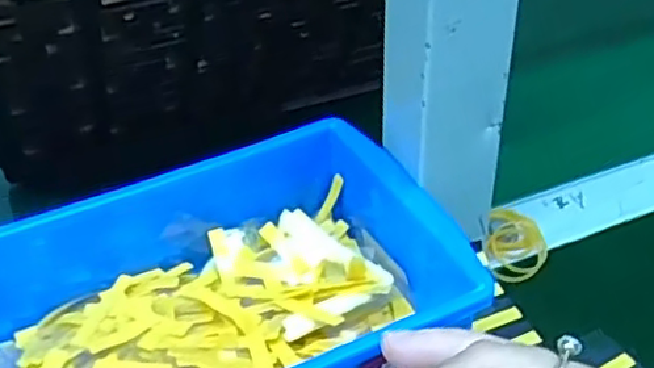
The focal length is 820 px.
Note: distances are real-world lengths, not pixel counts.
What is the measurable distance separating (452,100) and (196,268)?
5.73 inches

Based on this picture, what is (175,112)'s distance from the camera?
48.6 cm

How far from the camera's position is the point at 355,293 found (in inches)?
14.25

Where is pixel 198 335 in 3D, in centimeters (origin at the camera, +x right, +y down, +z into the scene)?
(-5.2, 6.3, 34.2)

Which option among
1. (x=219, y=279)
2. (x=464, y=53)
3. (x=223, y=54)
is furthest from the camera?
(x=223, y=54)

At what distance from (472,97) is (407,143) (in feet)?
0.119

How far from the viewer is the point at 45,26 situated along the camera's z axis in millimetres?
362

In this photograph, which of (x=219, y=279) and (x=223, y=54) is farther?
(x=223, y=54)

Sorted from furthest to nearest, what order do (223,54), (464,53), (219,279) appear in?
(223,54) > (219,279) > (464,53)

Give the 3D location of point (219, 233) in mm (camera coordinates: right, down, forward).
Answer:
(-50, 24, 396)

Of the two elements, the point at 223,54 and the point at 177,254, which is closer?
the point at 177,254

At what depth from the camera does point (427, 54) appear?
0.321 meters

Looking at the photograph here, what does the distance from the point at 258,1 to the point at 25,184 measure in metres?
0.191

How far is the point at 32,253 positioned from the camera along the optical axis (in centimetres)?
37.6

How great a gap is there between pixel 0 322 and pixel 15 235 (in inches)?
1.55

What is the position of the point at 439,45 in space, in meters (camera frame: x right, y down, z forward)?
(0.044, -0.053, 0.319)

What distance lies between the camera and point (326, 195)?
412mm

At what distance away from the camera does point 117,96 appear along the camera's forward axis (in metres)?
0.448

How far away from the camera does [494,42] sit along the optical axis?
331mm

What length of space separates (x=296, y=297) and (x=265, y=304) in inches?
0.52

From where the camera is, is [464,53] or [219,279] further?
[219,279]

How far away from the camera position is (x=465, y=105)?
13.56 inches

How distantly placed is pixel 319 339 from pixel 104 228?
0.370 ft
